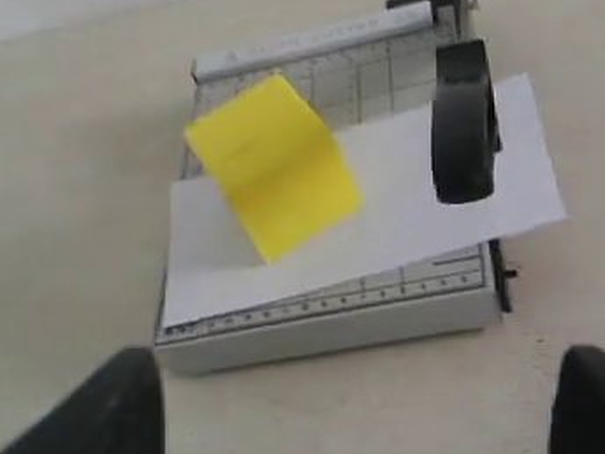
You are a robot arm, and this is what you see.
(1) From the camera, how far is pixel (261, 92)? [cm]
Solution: 45.1
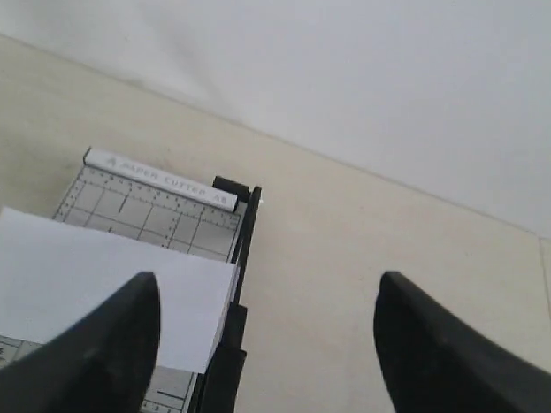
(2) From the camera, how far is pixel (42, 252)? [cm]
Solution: 39.5
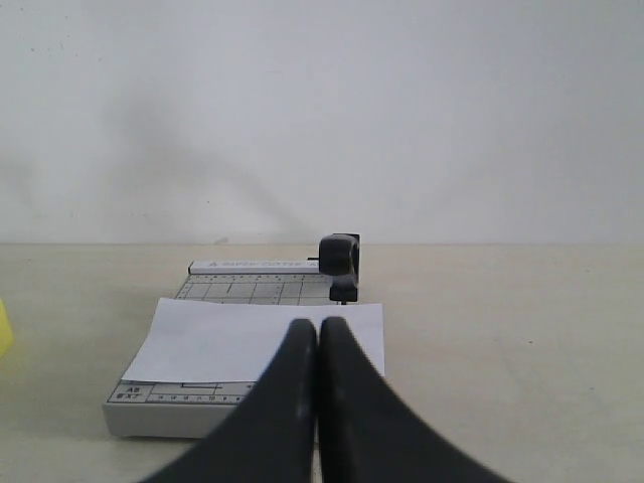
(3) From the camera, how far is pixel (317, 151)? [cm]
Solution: 65.2
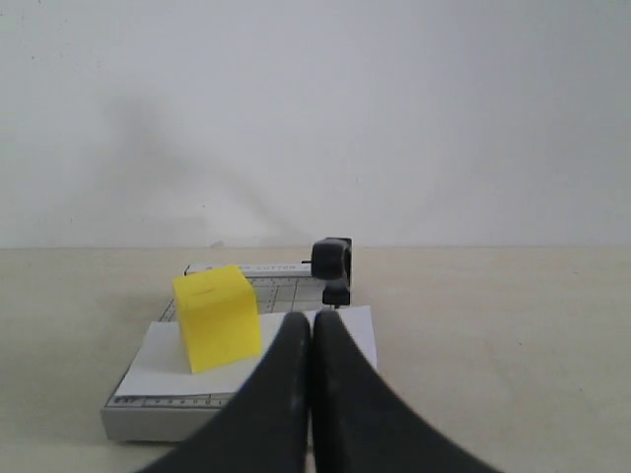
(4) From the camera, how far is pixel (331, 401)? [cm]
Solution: 7.9
